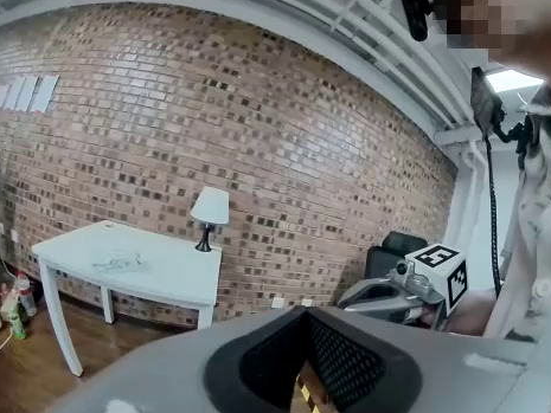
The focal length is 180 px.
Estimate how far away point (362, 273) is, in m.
1.582
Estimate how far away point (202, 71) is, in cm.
83.7
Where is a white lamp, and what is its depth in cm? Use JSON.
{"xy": [211, 206], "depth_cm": 87.6}
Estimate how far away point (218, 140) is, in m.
0.971
